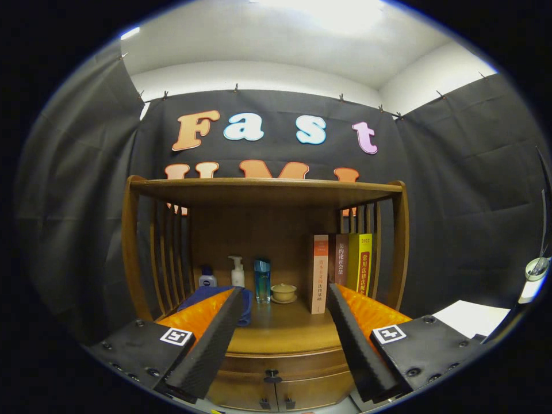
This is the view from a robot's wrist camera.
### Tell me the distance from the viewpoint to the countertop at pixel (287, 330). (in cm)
36.5 centimeters

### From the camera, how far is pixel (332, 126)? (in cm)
112.9 centimeters

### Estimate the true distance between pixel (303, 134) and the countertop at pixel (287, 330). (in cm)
112.9 centimeters

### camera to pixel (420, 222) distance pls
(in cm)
101.9 centimeters

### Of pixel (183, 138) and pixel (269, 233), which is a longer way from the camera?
pixel (183, 138)

